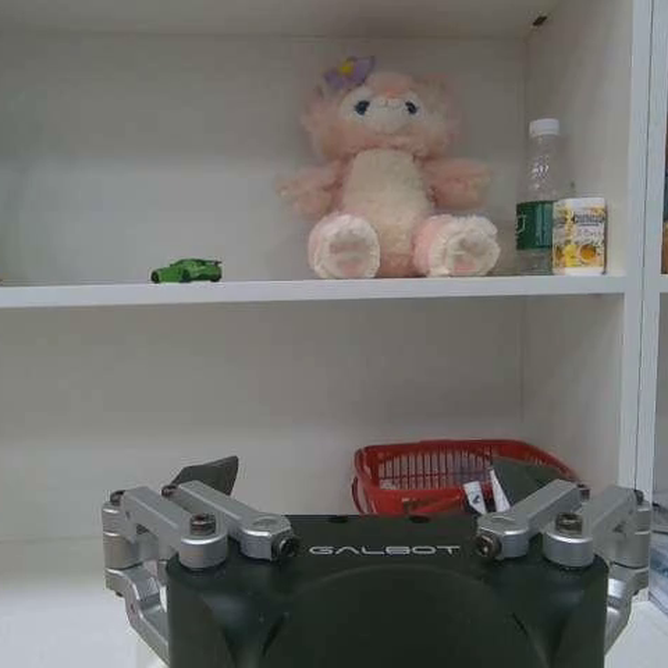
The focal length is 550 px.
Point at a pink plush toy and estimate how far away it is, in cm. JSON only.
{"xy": [382, 125], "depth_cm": 61.7}
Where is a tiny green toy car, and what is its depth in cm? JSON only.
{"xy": [189, 270], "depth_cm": 53.1}
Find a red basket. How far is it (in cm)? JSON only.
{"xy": [425, 490], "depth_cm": 60.2}
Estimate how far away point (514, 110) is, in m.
0.75
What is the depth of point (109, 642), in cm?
54.1
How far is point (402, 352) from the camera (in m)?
0.77
